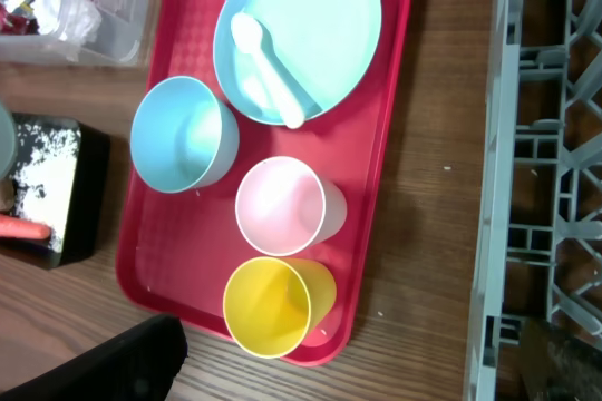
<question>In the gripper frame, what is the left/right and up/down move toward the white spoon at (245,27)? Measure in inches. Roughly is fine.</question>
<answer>Left by 4in, up by 3in.</answer>
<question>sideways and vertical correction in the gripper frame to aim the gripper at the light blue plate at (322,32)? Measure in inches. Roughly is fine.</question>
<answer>Left by 1in, up by 3in.</answer>
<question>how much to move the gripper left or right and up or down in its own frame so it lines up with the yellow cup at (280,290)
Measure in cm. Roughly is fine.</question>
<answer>Left by 6cm, down by 15cm.</answer>
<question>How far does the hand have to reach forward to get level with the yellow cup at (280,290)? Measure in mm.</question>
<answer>Approximately 201mm.</answer>
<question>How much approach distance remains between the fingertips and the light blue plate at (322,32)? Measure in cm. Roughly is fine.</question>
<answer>Approximately 33cm.</answer>
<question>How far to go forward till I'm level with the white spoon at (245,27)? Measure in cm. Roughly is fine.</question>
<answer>Approximately 35cm.</answer>
